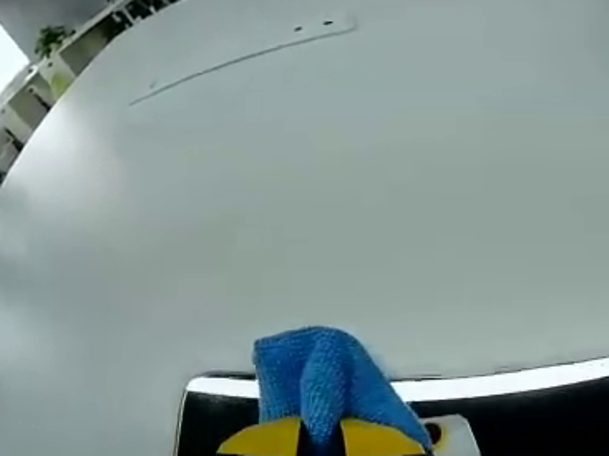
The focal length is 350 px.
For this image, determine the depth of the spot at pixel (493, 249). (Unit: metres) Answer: About 0.146 m from the camera.
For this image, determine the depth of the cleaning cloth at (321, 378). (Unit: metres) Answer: About 0.105 m from the camera.
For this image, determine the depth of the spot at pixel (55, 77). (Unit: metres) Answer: About 2.375 m from the camera.
